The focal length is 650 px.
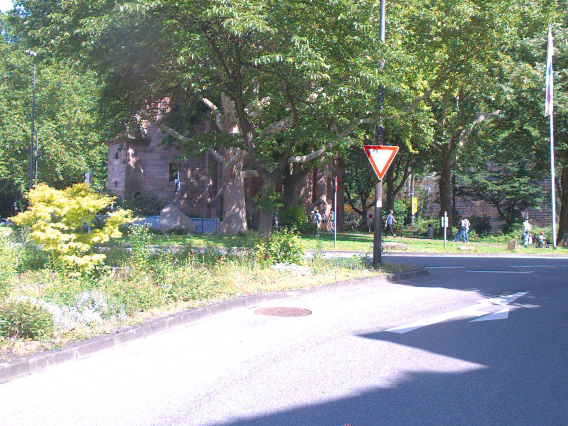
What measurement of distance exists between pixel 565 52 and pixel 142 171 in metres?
30.7

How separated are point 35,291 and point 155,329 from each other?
195cm

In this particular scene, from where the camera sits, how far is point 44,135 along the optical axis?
68153mm

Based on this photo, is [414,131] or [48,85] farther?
[48,85]

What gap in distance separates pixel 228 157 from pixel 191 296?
2147 centimetres

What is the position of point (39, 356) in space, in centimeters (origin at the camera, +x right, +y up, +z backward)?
(-225, -126, -596)

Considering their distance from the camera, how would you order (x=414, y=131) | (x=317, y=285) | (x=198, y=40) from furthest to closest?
(x=414, y=131) → (x=317, y=285) → (x=198, y=40)

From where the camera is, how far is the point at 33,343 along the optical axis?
6499 mm

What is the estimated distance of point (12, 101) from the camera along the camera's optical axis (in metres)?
73.8

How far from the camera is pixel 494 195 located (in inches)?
3051

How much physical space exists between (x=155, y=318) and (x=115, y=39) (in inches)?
251

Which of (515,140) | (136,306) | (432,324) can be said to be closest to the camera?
(136,306)

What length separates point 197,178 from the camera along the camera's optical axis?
5093 cm

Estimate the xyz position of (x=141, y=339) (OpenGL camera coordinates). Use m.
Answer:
(-1.61, -1.37, -7.38)

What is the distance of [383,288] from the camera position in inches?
473

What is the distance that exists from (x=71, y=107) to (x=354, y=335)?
68.9 m

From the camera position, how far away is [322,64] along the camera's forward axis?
11.0 m

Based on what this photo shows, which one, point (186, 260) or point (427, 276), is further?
point (427, 276)

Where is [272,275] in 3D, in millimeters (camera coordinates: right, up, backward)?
(-203, -1051, -11674)

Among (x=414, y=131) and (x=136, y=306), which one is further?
(x=414, y=131)

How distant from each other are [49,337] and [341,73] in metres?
7.16

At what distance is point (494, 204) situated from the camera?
252 feet

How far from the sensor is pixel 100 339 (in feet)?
22.2
